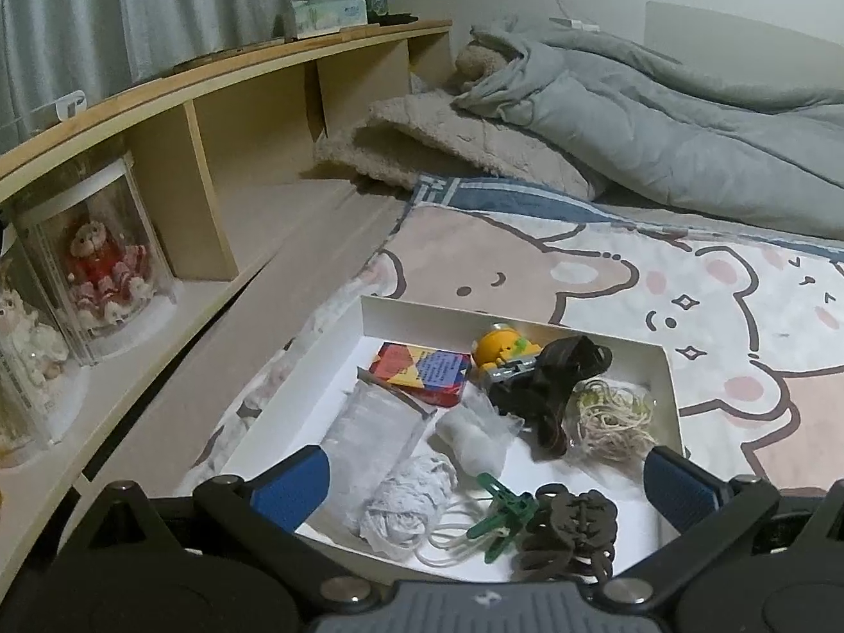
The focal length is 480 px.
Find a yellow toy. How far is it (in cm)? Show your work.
Location: (504, 347)
Opposite edges: (471, 354), (523, 336)
Span in pixels = sqrt((523 - 471)^2 + (354 - 336)^2) = 55 px
Actual span ≈ 5.2 cm
Distance = focal length * actual span / span in pixels = 480 * 5.2 / 55 = 45.4 cm
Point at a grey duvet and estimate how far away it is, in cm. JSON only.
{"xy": [742, 140], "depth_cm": 82.3}
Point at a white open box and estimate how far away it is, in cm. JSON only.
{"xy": [664, 385], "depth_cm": 42.5}
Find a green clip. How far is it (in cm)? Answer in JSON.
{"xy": [504, 517], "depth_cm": 30.6}
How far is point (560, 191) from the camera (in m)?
0.782
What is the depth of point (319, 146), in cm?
83.5
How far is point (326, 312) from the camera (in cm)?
50.4
